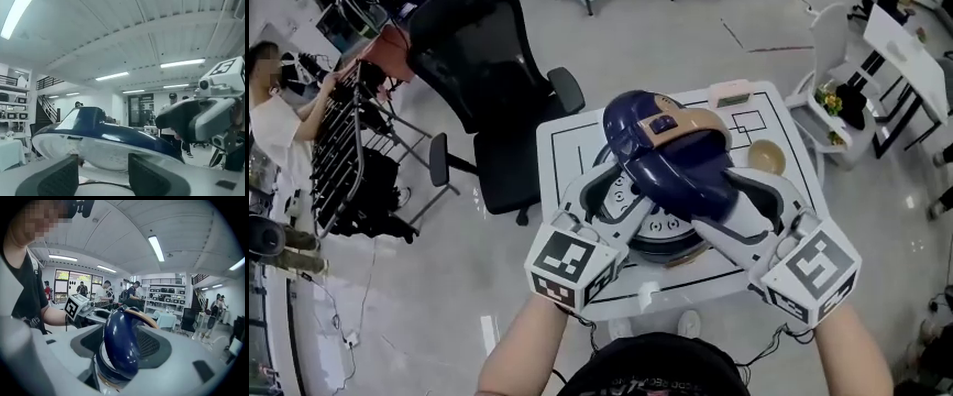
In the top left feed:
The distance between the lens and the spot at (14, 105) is 185.3 centimeters.
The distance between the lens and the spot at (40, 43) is 193.6 centimeters.
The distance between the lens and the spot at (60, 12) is 136.2 centimeters.
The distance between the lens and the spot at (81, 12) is 148.0 centimeters.
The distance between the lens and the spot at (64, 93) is 520.0 centimeters.
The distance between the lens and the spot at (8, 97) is 174.1 centimeters.
